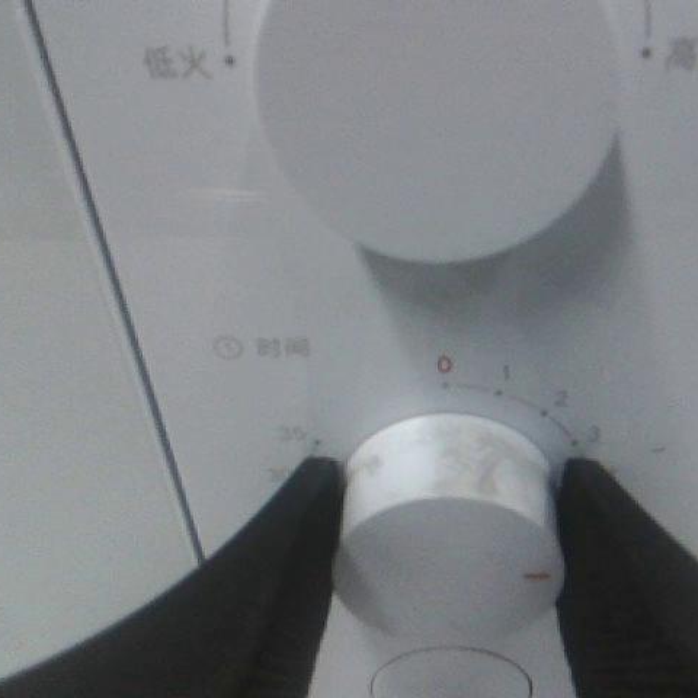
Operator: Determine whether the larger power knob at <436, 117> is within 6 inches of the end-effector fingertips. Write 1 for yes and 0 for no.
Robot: 1
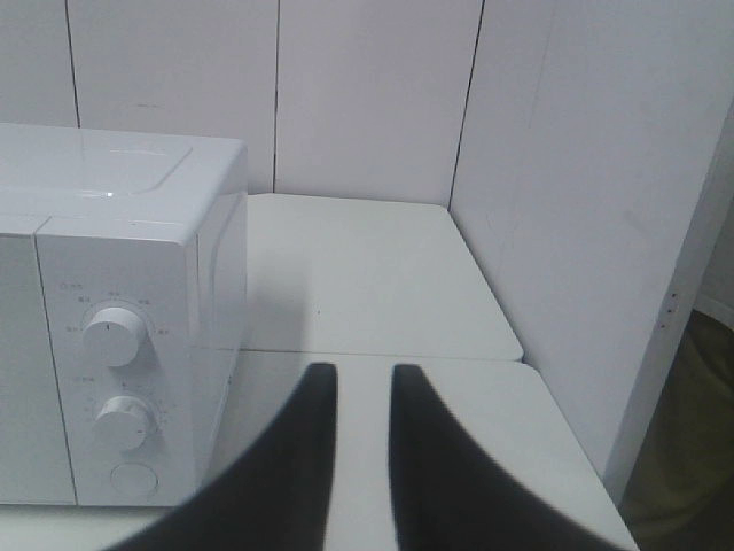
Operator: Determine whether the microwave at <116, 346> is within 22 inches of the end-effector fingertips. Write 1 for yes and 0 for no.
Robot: 1
